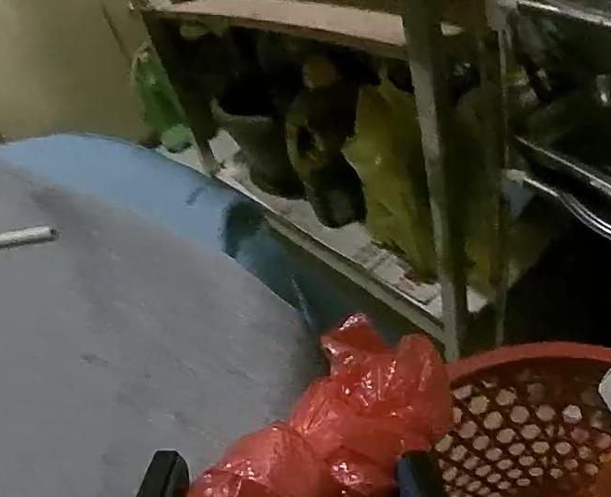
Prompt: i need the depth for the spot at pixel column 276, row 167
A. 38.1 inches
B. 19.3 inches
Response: A.

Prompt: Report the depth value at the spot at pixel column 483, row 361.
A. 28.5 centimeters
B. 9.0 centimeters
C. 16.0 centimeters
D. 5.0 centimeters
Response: A.

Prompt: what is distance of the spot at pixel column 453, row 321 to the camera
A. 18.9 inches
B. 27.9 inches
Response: B.

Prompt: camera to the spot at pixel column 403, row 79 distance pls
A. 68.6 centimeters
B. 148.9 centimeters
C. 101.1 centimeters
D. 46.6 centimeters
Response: A.

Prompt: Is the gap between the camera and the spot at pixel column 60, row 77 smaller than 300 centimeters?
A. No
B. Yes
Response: B.

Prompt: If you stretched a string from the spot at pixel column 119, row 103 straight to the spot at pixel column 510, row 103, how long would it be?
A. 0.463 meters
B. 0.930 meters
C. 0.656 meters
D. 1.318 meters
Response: D.

